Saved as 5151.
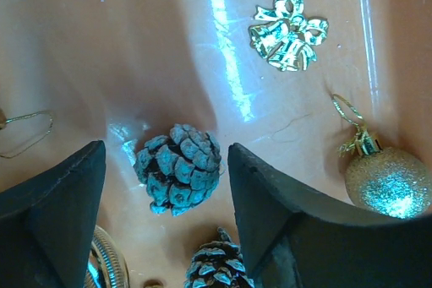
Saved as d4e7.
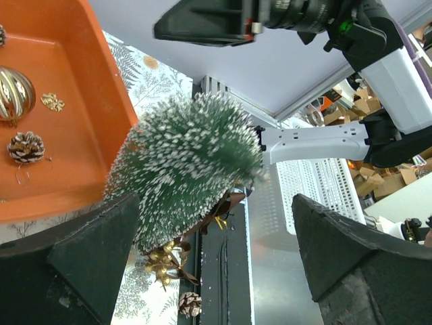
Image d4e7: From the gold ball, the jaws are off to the right as seen in the photo.
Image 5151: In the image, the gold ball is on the right.
